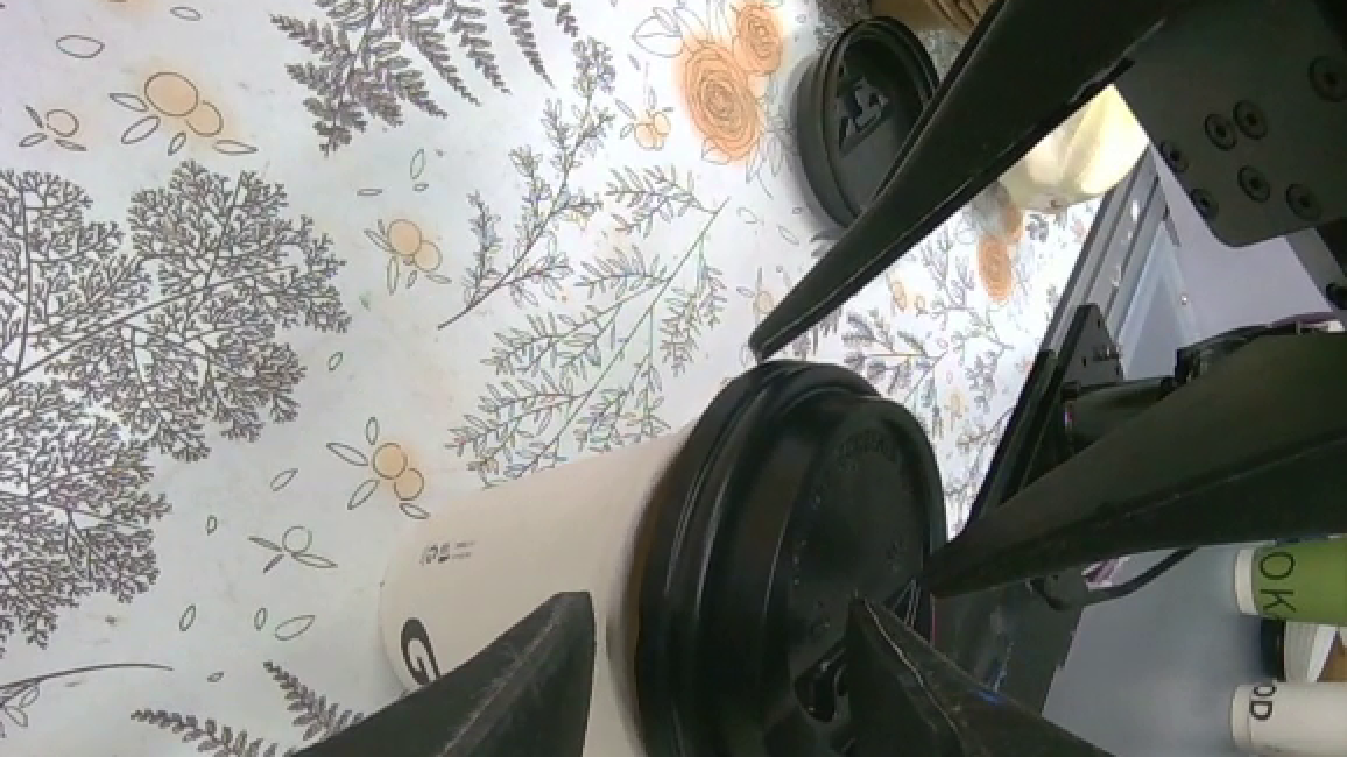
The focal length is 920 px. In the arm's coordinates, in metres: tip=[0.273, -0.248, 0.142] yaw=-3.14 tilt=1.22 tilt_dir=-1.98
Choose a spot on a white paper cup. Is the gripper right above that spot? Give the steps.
White paper cup: pixel (546, 534)
Going straight down, the gripper lands at: (719, 619)
Error right in the picture: about -0.006 m
Error up in the picture: about 0.017 m
Picture right, in the arm's axes = (cos(yaw), sin(yaw)) = (cos(-3.14), sin(-3.14)) = (-1.000, -0.002)
Picture up, in the arm's axes = (-sin(yaw), cos(yaw)) = (0.002, -1.000)
Move = error right * picture right + error up * picture up = -0.006 * (-1.000, -0.002) + 0.017 * (0.002, -1.000) = (0.006, -0.017) m
New position = tip + move = (0.273, -0.248) + (0.006, -0.017) = (0.279, -0.265) m
Length of the move = sqrt(0.006^2 + (-0.017)^2) = 0.018 m
Lined up (within 0.02 m)? 0.018 < 0.02, so yes
